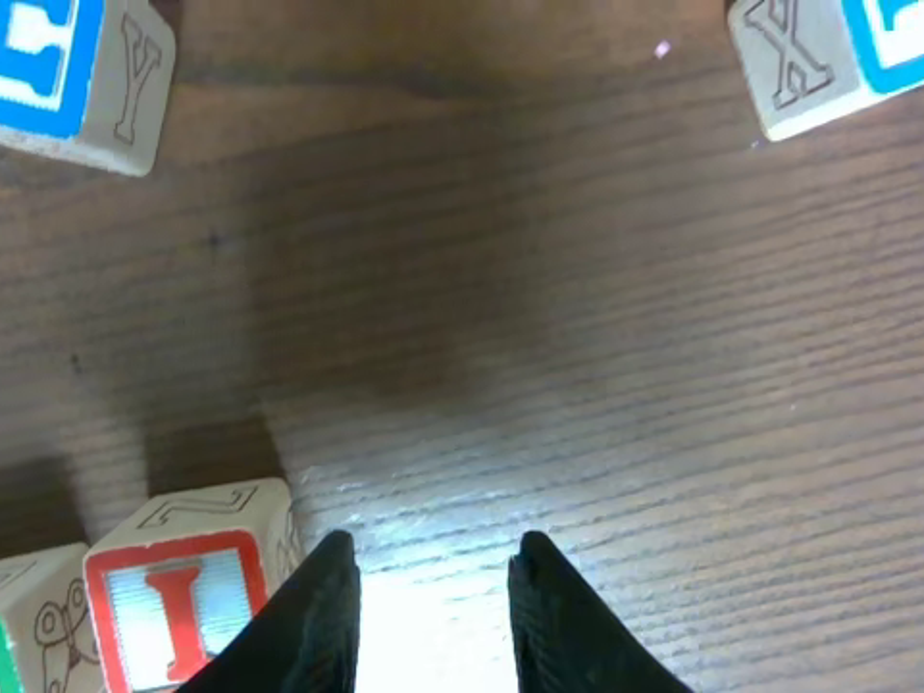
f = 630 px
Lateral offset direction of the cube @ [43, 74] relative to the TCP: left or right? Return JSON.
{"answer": "left"}
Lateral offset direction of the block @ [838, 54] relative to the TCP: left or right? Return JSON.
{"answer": "right"}
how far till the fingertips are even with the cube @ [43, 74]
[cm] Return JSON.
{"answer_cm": 3.4}
